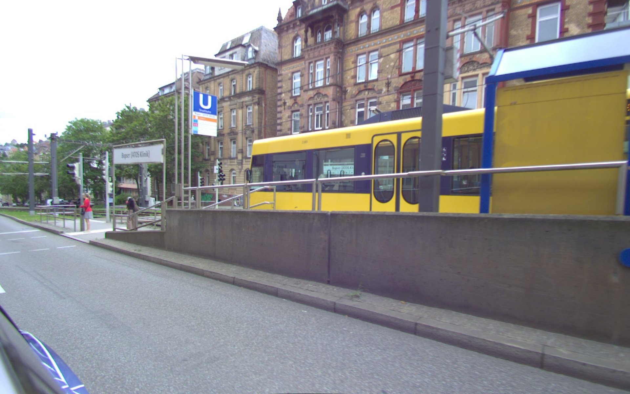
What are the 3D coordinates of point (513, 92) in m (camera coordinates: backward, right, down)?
(-3.64, 2.27, -1.12)

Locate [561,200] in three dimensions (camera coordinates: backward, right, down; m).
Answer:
(-3.36, 2.58, 0.04)

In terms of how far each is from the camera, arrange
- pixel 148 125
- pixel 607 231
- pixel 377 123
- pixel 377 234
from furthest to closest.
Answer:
pixel 148 125 > pixel 377 123 > pixel 377 234 > pixel 607 231

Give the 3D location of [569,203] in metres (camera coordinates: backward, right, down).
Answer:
(-3.31, 2.62, 0.07)

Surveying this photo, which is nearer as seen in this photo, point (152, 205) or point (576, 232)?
point (576, 232)

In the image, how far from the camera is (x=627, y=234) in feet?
9.18

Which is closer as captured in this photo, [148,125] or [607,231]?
[607,231]

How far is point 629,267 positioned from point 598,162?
3.07 feet

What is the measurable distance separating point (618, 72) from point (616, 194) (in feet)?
3.63

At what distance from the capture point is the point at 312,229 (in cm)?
508

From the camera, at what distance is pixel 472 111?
21.5 ft

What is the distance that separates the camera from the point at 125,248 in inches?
371

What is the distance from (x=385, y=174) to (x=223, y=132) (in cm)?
3846

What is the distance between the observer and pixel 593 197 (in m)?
3.18

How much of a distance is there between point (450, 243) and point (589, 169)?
58.1 inches

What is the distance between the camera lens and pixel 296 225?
535cm

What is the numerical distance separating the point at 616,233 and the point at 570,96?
4.48 ft

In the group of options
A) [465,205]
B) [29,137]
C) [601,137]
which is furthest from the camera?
[29,137]

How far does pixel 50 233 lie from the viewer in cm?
1494

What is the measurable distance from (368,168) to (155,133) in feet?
124

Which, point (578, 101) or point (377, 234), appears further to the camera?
point (377, 234)

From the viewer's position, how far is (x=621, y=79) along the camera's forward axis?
3.03 m

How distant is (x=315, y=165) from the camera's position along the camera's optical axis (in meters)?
12.4
